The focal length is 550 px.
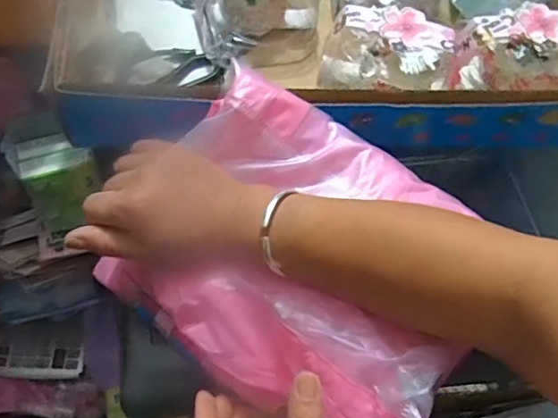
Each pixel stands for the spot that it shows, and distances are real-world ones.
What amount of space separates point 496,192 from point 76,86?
0.595 m

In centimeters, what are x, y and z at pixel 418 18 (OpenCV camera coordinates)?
(13.4, -18.3, 53.0)

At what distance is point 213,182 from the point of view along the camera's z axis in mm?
377

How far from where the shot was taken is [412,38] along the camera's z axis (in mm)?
511

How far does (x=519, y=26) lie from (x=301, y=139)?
0.268 meters

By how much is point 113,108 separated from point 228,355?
0.233m

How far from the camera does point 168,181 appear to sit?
37.1 centimetres

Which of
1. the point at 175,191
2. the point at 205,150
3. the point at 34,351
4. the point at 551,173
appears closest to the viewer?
the point at 175,191

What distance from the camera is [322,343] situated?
0.360 m

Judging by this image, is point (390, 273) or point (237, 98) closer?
point (390, 273)

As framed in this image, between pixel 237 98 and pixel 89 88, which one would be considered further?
pixel 89 88

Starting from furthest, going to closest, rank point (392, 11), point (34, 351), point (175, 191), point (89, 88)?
point (34, 351), point (392, 11), point (89, 88), point (175, 191)

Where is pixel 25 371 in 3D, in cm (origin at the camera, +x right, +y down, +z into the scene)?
(-36.7, 23.5, 78.6)

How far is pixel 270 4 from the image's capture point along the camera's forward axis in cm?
56.1

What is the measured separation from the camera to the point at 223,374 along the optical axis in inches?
15.96

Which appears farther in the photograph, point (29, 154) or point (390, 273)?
point (29, 154)

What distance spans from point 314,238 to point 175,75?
0.274 metres

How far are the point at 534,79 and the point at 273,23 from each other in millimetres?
270

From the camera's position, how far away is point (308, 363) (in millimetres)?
367

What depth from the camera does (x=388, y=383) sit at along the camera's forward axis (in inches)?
13.09

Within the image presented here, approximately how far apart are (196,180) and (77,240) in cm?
9.1

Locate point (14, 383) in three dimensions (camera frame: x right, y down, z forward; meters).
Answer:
(-0.388, 0.256, 0.797)

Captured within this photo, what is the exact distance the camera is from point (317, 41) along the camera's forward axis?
0.588 metres
